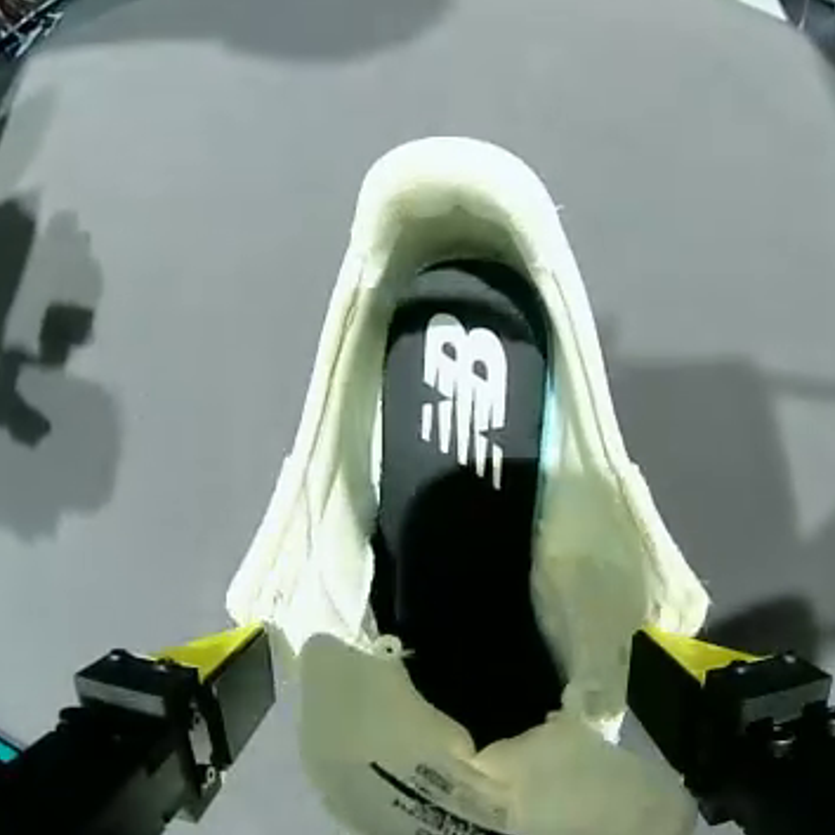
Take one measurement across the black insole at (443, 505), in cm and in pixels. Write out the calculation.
Real size ≈ 5.6 cm
Edge pixels: (379, 508), (537, 501)
Size in the image = √((537 - 379)² + (508 - 501)²) = 158 px
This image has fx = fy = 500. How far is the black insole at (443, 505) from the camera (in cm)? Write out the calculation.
Distance = focal length · real size / size in the image = 500 · 5.6 / 158 = 17.7 cm
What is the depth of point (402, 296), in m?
0.17
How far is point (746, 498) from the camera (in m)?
0.21
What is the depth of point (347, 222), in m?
0.21
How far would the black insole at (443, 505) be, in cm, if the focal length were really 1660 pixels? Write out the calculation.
Distance = focal length · real size / size in the image = 1660 · 5.6 / 158 = 58.8 cm
